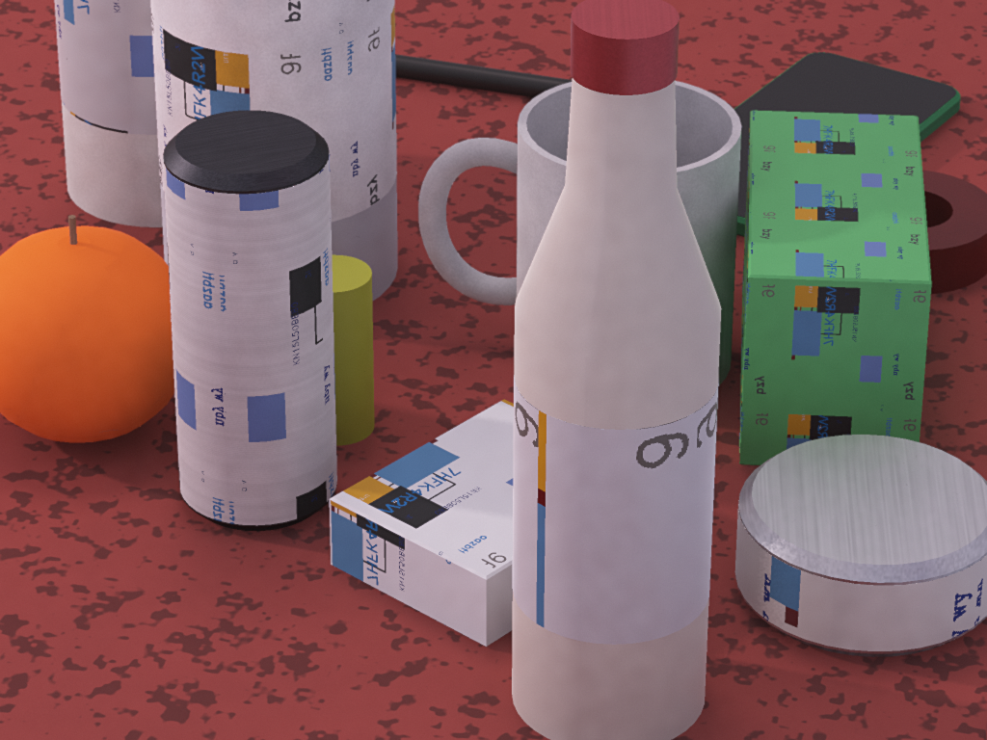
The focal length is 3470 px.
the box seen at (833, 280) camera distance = 115.2 cm
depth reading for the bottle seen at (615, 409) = 98.9 cm
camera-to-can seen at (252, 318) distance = 110.9 cm
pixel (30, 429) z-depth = 118.4 cm
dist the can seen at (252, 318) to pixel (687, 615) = 17.8 cm
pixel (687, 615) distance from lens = 103.7 cm
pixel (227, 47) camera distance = 121.9 cm
